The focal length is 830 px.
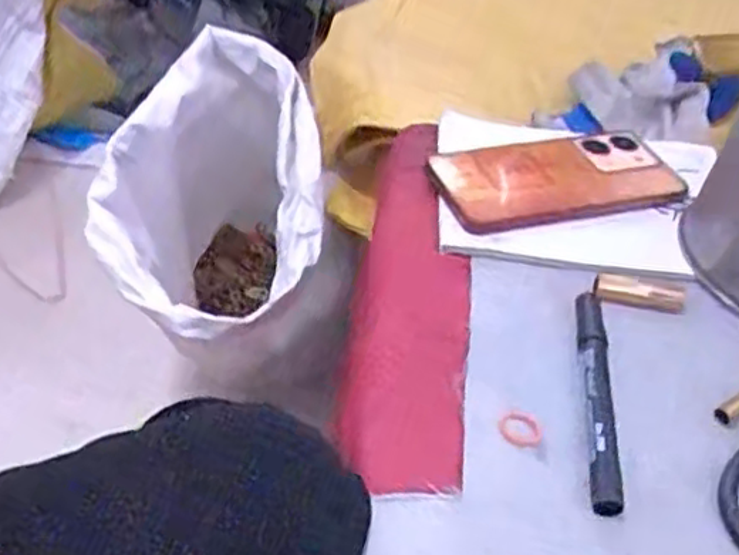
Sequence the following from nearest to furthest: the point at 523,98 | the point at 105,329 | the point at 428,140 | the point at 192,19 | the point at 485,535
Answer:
the point at 485,535, the point at 428,140, the point at 523,98, the point at 105,329, the point at 192,19

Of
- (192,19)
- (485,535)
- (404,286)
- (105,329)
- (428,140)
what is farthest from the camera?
(192,19)

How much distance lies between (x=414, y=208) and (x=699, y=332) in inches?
6.86

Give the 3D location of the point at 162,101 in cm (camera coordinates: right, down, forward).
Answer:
(-18.1, -15.4, 72.2)

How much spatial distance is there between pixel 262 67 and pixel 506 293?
363 mm

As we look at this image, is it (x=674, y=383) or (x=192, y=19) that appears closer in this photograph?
(x=674, y=383)

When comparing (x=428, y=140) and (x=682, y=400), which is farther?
(x=428, y=140)

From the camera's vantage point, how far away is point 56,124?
1173 mm

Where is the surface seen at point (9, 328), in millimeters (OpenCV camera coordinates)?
(-435, 61, 991)

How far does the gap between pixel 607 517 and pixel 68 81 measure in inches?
41.47

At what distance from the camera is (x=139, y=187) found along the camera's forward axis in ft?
2.486

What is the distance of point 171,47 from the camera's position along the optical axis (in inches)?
47.18

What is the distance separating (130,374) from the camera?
3.221ft

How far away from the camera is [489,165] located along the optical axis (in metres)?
0.524

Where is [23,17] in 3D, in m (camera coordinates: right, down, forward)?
(-0.418, -0.314, 0.992)

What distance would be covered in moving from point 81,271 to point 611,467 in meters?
0.806

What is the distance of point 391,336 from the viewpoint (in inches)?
18.28

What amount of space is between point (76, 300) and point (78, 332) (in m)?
0.039

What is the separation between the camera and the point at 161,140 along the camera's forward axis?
2.401ft

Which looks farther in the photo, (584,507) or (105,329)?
(105,329)

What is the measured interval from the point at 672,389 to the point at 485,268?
121mm

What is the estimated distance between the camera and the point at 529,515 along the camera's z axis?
367mm

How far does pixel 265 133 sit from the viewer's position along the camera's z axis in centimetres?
77.8
